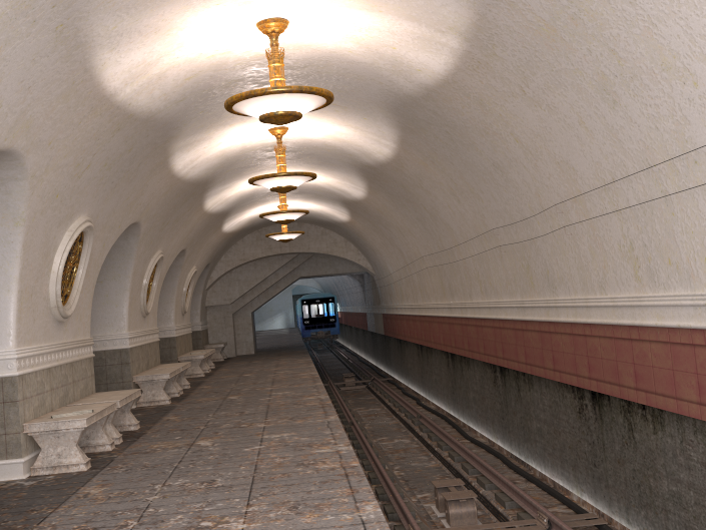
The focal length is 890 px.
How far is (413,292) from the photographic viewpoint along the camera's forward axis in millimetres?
20710

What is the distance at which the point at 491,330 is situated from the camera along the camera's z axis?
519 inches

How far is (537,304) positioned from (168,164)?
5.29 meters

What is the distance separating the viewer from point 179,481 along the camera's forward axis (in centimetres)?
756

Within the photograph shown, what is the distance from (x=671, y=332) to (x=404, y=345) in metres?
17.4

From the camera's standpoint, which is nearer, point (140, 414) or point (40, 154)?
point (40, 154)

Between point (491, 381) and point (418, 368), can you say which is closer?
point (491, 381)

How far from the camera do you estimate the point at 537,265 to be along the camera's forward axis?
1031 centimetres

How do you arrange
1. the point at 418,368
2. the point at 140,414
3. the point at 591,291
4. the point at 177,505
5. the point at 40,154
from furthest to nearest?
the point at 418,368
the point at 140,414
the point at 591,291
the point at 40,154
the point at 177,505

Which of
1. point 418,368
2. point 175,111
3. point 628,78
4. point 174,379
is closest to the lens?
point 628,78

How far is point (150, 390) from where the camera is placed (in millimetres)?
14571

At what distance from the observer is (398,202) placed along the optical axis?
53.7 ft

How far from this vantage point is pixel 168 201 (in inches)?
557

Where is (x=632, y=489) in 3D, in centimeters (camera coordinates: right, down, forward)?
(260, 209, 842)

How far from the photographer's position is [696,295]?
6448 millimetres

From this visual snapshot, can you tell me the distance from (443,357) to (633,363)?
34.2 ft

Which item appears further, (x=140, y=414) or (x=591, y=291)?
(x=140, y=414)

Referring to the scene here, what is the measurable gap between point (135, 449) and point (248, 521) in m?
4.15

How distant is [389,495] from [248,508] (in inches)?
179

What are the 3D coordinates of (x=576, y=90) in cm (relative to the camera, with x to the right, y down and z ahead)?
(175, -137, 698)

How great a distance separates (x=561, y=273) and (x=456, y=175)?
272 cm

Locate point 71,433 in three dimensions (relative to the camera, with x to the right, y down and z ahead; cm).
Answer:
(-272, 162, 856)

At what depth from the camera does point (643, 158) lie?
668 cm
